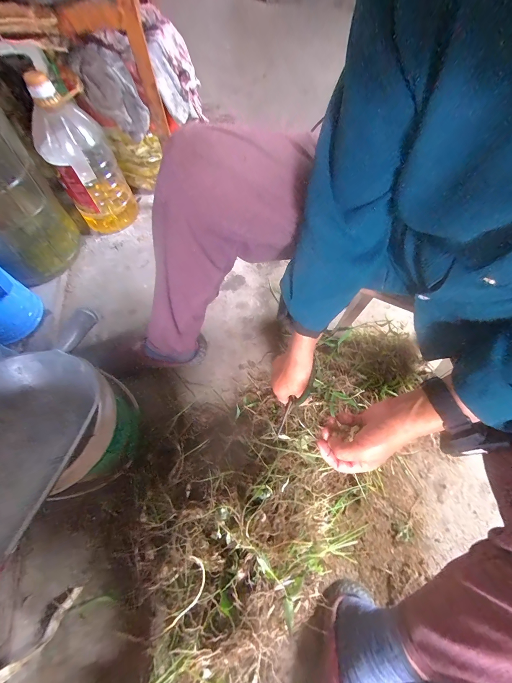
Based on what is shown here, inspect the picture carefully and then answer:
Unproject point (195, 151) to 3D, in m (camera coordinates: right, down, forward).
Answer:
(-0.071, -0.222, 0.327)

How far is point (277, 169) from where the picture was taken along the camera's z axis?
1.093 ft

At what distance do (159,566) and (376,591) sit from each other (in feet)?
1.256

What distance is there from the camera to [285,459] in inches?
22.29

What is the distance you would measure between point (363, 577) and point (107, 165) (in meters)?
1.154

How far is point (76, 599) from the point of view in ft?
1.687

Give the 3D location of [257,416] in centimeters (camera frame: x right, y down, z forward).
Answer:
(0.4, 16.5, 61.1)

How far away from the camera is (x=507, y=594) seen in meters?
0.281

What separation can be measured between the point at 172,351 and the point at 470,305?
0.508 m

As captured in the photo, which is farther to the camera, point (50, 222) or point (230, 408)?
point (50, 222)

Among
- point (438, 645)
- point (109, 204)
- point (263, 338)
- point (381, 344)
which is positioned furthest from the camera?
point (109, 204)

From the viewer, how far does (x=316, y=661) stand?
0.440 meters

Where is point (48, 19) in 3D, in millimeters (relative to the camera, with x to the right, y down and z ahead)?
(-402, -623, 541)

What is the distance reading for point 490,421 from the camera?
0.306 m

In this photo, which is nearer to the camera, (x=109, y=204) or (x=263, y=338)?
(x=263, y=338)

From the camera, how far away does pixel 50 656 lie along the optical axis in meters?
0.482

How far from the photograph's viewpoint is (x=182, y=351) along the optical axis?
607 mm

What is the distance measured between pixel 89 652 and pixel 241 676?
0.280 metres

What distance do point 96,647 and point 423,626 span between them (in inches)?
20.96

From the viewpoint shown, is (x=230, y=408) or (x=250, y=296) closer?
(x=230, y=408)

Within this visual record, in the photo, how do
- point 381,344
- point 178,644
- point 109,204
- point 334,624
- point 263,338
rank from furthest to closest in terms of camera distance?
point 109,204 → point 263,338 → point 381,344 → point 334,624 → point 178,644

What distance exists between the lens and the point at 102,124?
76.9cm

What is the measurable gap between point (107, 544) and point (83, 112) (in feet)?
3.233
